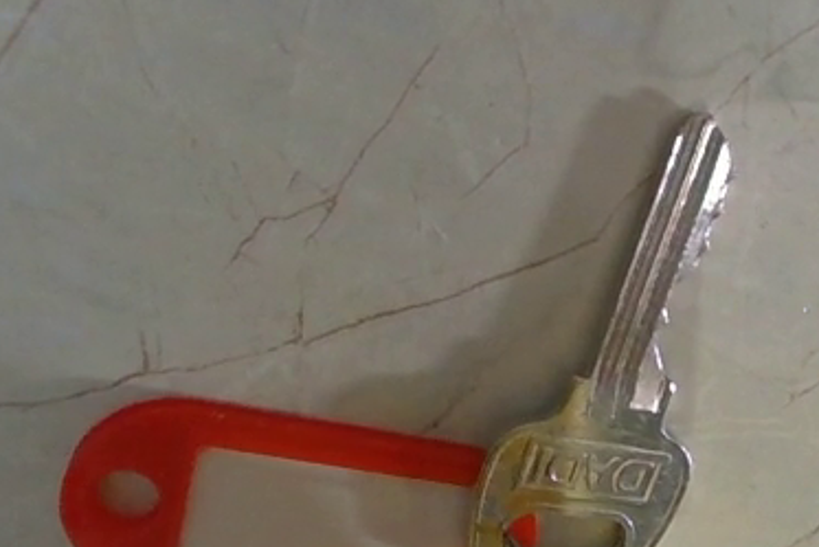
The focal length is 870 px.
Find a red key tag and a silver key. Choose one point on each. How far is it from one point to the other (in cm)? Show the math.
Red key tag: at (194, 501), depth: about 8.7 cm
Silver key: at (598, 469), depth: about 9.4 cm
Difference across the image: about 4.2 cm
Depth difference = 9.4 - 8.7 = 0.7 cm
Distance = sqrt(difference across the image^2 + depth difference^2) = sqrt(4.2^2 + 0.7^2) = 4.3 cm
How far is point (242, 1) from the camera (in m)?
0.07
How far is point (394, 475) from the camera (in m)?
0.09
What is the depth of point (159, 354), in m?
0.08
